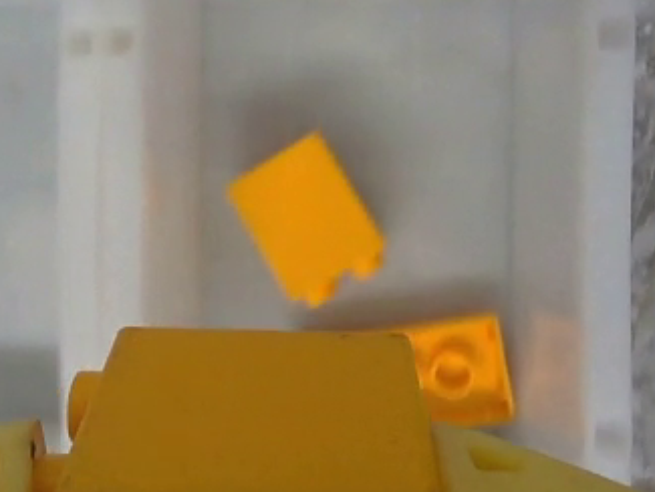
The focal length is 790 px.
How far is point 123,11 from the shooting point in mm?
178

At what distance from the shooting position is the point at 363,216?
22.4 centimetres

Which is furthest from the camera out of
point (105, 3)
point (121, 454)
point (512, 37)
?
point (512, 37)

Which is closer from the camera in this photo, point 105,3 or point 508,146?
point 105,3

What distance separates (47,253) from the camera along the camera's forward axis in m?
0.26

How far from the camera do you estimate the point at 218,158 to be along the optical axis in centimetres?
25.7

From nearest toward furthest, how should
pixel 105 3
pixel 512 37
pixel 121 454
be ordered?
pixel 121 454, pixel 105 3, pixel 512 37

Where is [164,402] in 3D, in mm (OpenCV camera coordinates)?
(-17, 16, 82)

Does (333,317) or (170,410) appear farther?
(333,317)

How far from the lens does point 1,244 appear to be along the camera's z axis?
0.864 ft

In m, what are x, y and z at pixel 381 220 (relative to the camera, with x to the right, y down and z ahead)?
(0.017, -0.008, 0.258)

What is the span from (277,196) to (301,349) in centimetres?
13.6

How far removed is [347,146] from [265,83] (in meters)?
0.03

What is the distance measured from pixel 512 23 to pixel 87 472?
0.21m

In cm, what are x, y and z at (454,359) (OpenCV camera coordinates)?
(3.8, 3.4, 25.1)

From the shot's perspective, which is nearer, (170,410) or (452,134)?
(170,410)

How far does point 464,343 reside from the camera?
0.25 meters

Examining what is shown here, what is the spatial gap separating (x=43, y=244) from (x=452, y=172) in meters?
0.14

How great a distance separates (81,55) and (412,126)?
0.11 metres

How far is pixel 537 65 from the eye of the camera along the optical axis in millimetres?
220

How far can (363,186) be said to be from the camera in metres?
0.26

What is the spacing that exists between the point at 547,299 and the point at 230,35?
126mm

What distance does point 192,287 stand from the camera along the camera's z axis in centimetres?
24.6
